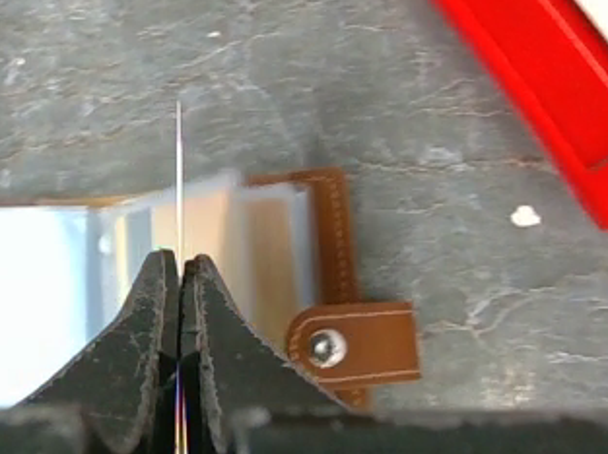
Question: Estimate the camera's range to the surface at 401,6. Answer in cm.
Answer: 24.5 centimetres

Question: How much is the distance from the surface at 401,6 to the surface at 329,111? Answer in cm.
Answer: 4.1 centimetres

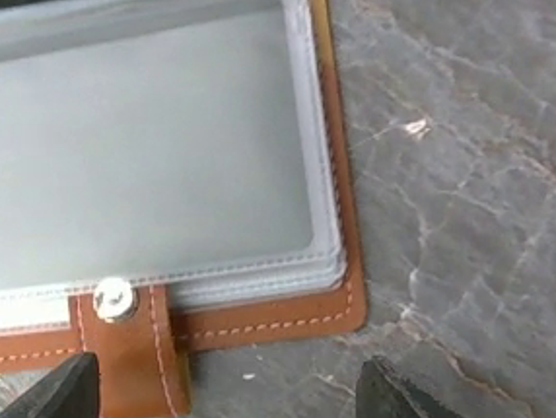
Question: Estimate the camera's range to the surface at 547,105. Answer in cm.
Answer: 16.9 centimetres

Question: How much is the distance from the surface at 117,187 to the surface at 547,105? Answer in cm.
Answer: 9.4 centimetres

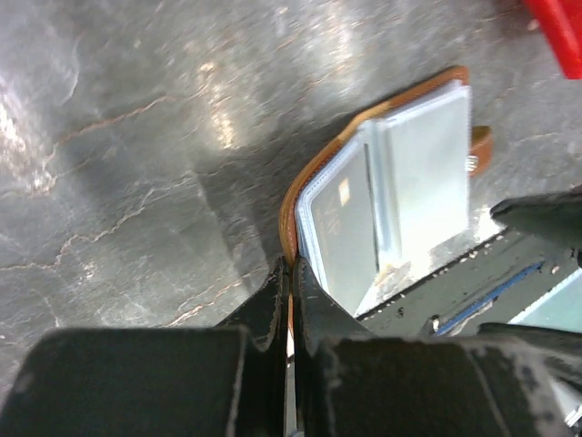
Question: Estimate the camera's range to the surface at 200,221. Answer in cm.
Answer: 15.7 centimetres

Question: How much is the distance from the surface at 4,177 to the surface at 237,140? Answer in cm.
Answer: 8.3 centimetres

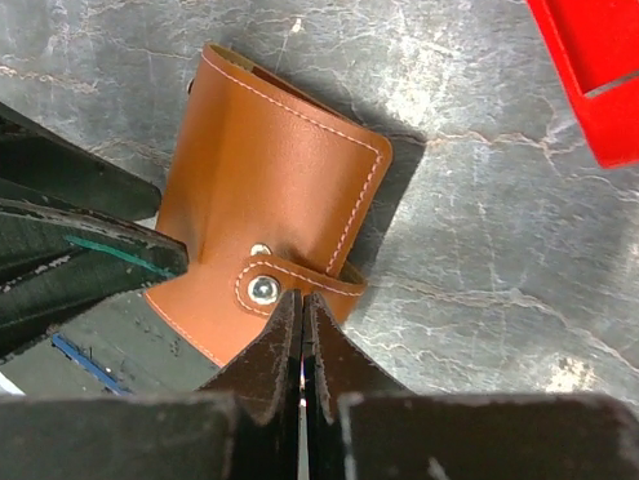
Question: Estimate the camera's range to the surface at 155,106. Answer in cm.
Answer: 19.9 centimetres

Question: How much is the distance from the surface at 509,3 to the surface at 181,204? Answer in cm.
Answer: 12.1 centimetres

